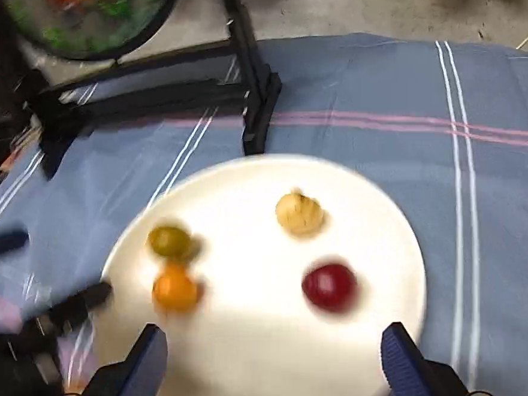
[request] Does the red fruit at (329, 285) measure under 0.016 m across? (yes/no)
[reply] No.
[request] The small orange at (172, 293) is the target. Which way does the red fruit at (329, 285) have to move in the image to reach it, right or left?
[reply] Left.
[request] Is the small orange at (172, 293) too wide for a 0.09 m grip? (yes/no)
[reply] No.
[request] Going by the image alone, is the white plate at (269, 377) on the right or the left of the small orange at (172, 293)?
[reply] Right.
[request] The red fruit at (329, 285) is the goal: which vertical direction on screen gets the white plate at (269, 377) there?
[reply] Up.
[request] Where is the small orange at (172, 293) vertically in the frame compared to the white plate at (269, 377), up or down?
[reply] Up.
